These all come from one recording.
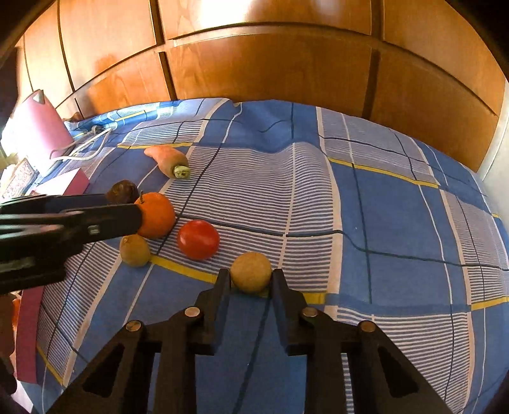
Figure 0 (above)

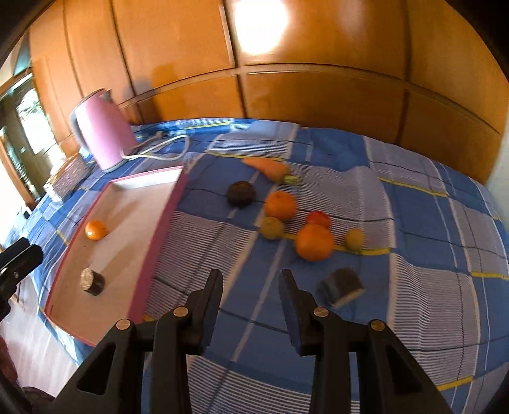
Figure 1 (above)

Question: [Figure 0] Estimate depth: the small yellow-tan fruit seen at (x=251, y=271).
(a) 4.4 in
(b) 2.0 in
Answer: (a)

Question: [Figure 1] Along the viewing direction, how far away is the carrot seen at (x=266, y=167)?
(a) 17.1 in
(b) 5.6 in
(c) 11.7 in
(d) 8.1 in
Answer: (c)

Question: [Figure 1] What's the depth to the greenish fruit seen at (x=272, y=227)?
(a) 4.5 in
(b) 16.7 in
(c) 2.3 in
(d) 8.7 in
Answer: (d)

